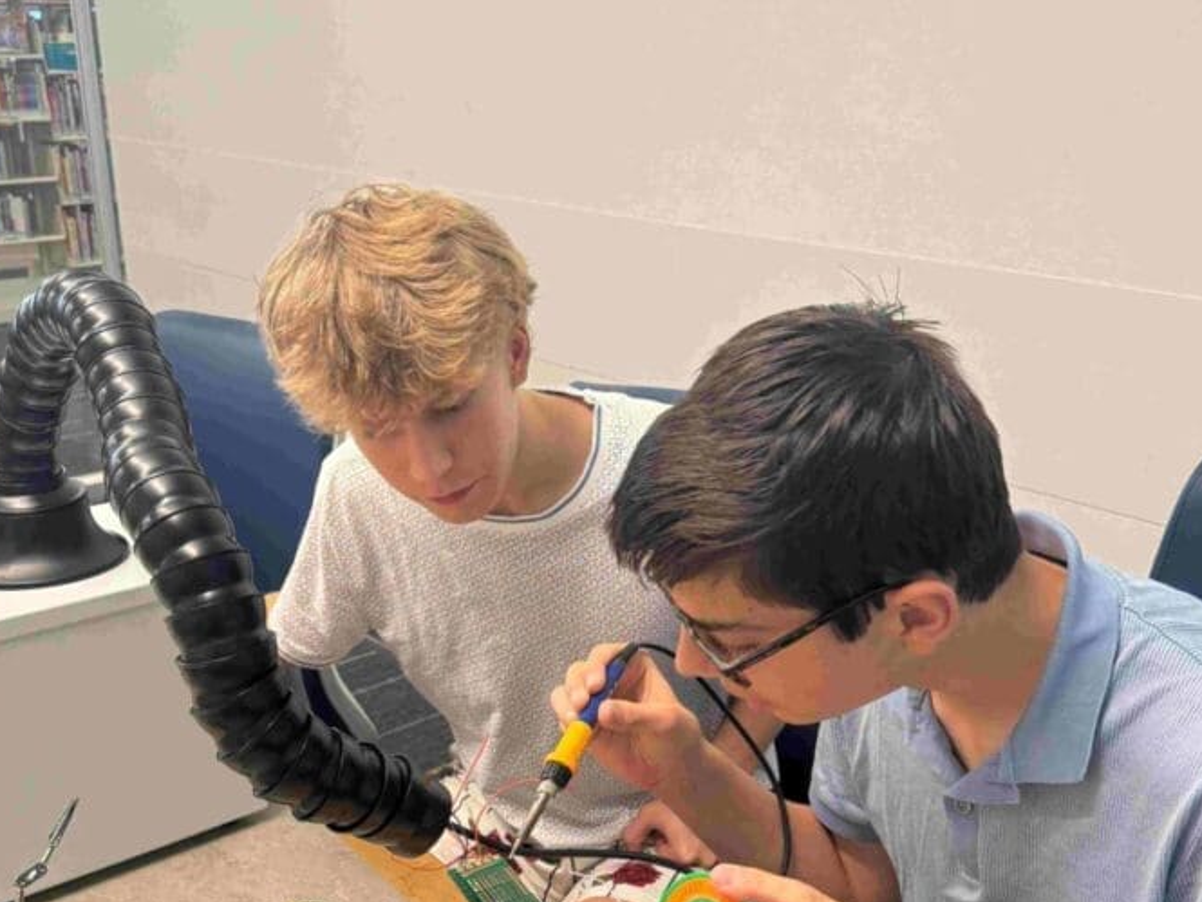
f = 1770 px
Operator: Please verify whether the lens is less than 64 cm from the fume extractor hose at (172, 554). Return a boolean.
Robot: false
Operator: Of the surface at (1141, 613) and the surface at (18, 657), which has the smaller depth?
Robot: the surface at (1141, 613)
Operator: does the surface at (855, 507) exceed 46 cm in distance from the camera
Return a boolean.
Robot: true
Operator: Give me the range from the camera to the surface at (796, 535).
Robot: ~89.9 cm
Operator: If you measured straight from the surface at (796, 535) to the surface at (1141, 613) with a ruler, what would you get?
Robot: ~22.2 cm
